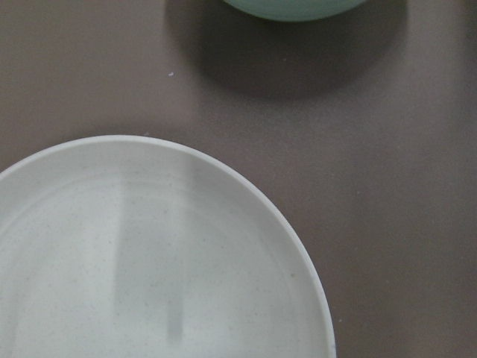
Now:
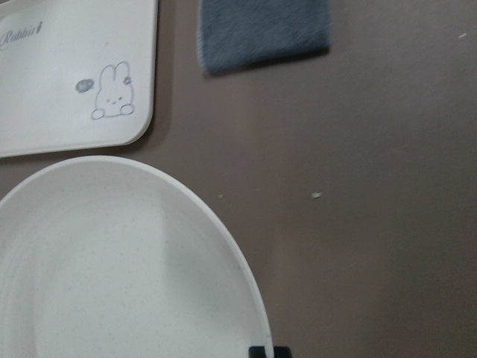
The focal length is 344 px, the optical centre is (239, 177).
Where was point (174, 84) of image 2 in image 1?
out of view
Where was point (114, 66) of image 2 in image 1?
out of view
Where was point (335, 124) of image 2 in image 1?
out of view
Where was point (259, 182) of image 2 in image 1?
out of view
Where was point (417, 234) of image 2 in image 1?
out of view
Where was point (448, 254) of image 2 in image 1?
out of view
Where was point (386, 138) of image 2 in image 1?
out of view
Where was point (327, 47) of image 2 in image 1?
out of view
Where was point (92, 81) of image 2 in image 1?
out of view
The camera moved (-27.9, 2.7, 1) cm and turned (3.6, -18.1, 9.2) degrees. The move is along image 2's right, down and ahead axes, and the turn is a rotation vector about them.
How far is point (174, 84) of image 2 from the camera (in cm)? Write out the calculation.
Match in image 1: out of view, so can't triangulate
Depth: about 35.1 cm
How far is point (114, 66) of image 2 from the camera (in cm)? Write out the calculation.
Match in image 1: out of view, so can't triangulate
Depth: about 38.6 cm
